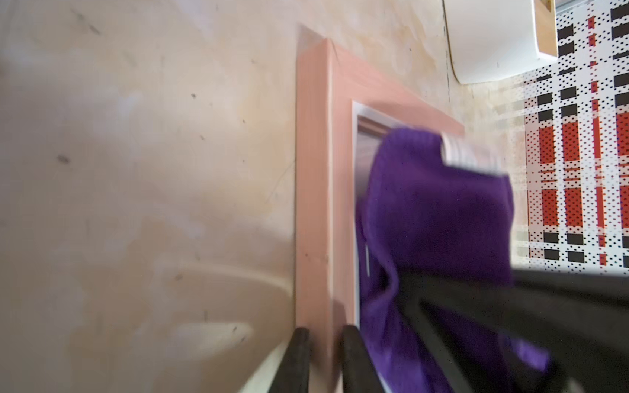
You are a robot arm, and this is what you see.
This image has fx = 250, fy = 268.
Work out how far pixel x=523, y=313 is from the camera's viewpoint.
7.5 cm from the camera.
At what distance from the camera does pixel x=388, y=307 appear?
About 11.4 cm from the camera.
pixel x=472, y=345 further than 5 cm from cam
Yes
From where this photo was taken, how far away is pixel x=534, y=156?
Close to 51.9 cm.
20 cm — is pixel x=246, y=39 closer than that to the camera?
Yes
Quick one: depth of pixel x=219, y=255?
The depth is 8.5 cm.
